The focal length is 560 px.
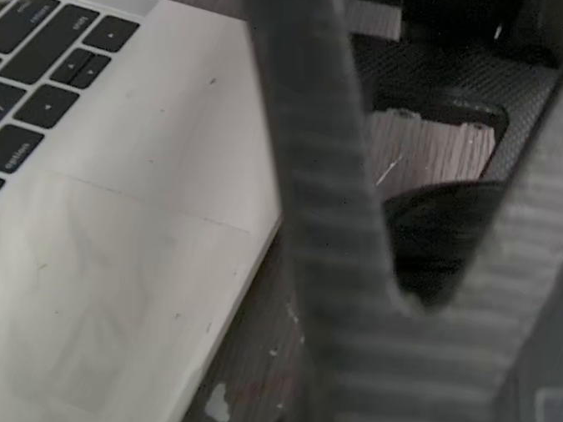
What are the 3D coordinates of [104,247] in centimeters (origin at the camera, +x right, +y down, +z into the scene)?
(-5.4, 1.0, 22.4)

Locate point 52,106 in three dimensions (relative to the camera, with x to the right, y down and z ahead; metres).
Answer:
(-0.082, -0.040, 0.257)

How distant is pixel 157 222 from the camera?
8.87 inches

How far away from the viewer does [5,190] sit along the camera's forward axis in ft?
0.794

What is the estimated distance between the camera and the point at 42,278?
0.730 feet

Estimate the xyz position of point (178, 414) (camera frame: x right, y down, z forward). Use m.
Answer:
(-0.026, 0.055, 0.195)

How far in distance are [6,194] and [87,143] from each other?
29 mm

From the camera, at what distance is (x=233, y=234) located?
21.7 cm

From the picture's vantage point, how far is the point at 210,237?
8.60 inches

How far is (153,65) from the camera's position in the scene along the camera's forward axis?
0.856 ft

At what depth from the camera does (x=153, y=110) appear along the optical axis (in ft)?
0.817

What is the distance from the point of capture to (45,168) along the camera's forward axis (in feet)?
0.800

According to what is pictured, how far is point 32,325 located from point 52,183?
0.049 meters

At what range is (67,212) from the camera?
23.3 centimetres
